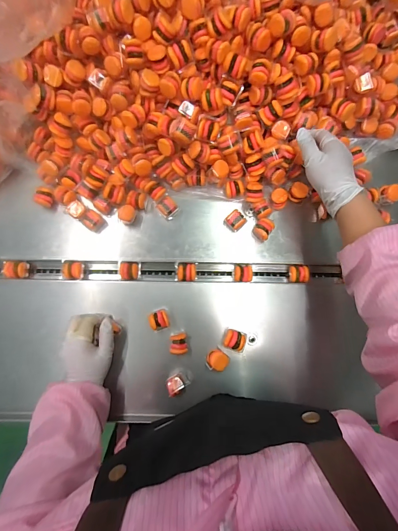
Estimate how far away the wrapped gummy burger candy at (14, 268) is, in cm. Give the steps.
Edge pixels: (1, 269), (30, 269)
Physical size ≈ 5.2 cm
Apparent size = 30 − 1 = 29 px
Focal length ≈ 290 px
Distance from the camera = focal length × physical size ÷ apparent size = 290 × 5.2 ÷ 29 = 52.0 cm
